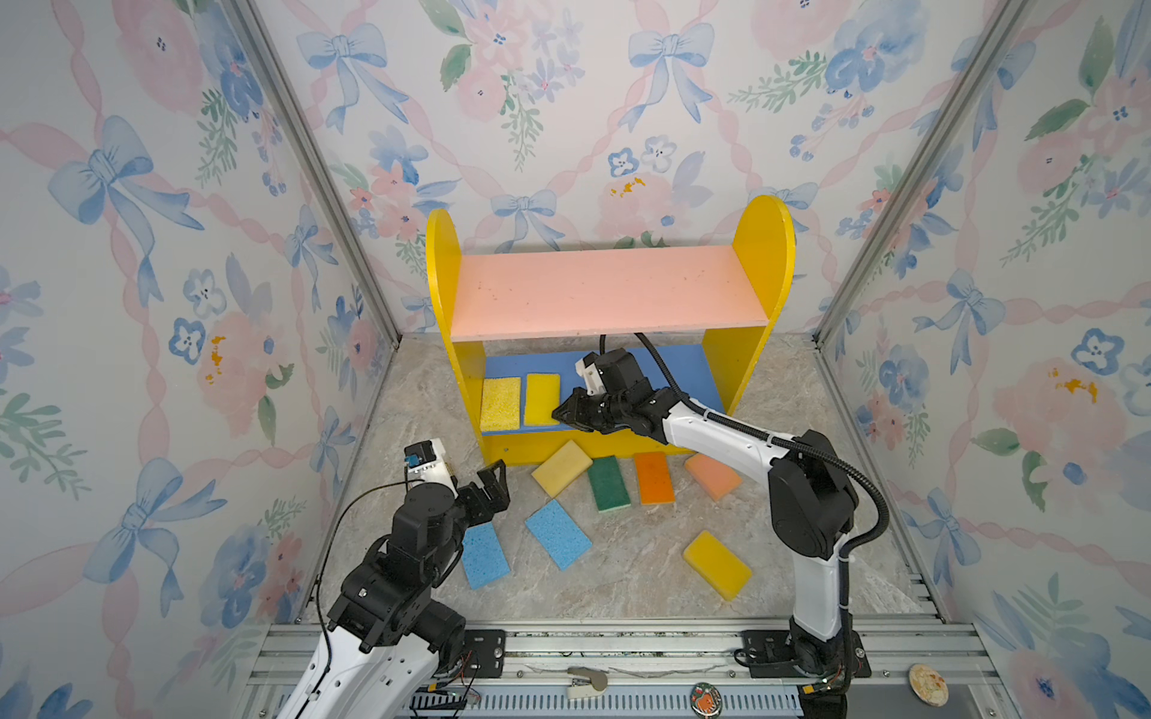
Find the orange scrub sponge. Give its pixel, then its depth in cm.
(654, 473), 96.2 cm
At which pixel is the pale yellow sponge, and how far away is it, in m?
(569, 462), 0.961 m
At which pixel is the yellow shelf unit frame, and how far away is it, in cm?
(734, 352), 75.2 cm
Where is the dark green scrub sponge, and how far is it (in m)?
(605, 477), 0.946 m
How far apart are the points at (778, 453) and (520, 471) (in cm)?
58.6
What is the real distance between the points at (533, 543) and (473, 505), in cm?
28.9
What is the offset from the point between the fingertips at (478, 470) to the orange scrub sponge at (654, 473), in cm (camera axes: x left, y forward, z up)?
-32.6, 22.9, -5.0
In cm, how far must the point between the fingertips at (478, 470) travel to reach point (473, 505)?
10.6
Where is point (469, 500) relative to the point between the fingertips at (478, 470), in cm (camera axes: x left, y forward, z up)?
-1.3, -10.4, -2.1
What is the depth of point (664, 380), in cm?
66.4
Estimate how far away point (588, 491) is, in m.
0.940
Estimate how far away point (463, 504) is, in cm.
62.8
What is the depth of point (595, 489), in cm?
92.4
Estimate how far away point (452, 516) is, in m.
0.530
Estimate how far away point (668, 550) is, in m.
0.870
